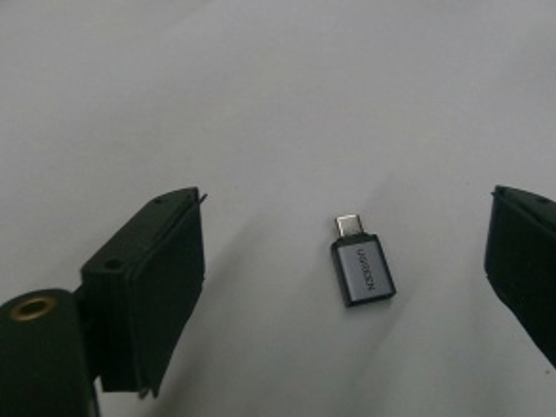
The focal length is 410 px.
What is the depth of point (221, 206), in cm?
13.0
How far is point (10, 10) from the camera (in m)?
0.163
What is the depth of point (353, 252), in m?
0.120
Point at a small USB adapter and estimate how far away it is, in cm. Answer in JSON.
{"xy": [360, 261], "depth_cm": 11.9}
